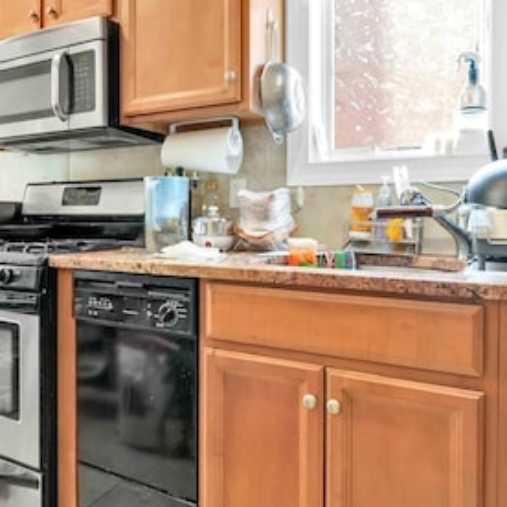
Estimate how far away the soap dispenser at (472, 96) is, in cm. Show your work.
Edge pixels: (472, 51), (472, 153)
Actual size ≈ 34.8 cm
Size in pixels = 153 − 51 = 102 px
Focal length ≈ 490 px
Distance = focal length × actual size / size in pixels = 490 × 34.8 / 102 = 167.2 cm
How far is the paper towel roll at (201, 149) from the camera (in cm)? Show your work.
Edge pixels: (160, 150), (243, 150)
Actual size ≈ 33.7 cm
Size in pixels = 243 − 160 = 83 px
Distance = focal length × actual size / size in pixels = 490 × 33.7 / 83 = 199.0 cm
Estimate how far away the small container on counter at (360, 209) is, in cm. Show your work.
Edge pixels: (363, 186), (360, 239)
Actual size ≈ 18.1 cm
Size in pixels = √((363 − 360)² + (239 − 186)²) = 53 px
Distance = focal length × actual size / size in pixels = 490 × 18.1 / 53 = 167.3 cm
